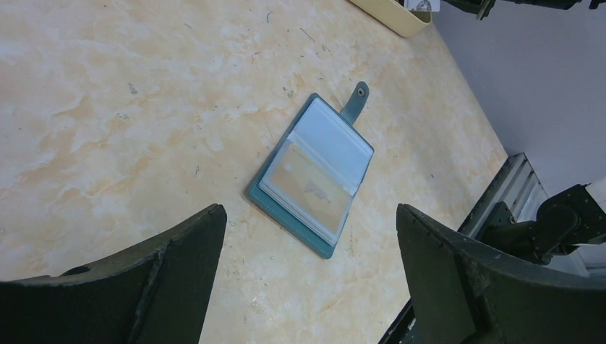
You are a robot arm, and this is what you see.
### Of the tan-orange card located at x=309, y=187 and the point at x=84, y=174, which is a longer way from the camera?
tan-orange card located at x=309, y=187

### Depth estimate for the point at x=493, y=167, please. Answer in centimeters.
57.6

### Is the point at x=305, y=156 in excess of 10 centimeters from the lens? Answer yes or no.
Yes.

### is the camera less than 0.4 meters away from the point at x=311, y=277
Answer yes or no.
Yes.

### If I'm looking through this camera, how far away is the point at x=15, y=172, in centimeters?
19.6

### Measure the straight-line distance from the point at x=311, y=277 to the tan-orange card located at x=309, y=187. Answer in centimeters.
8.3

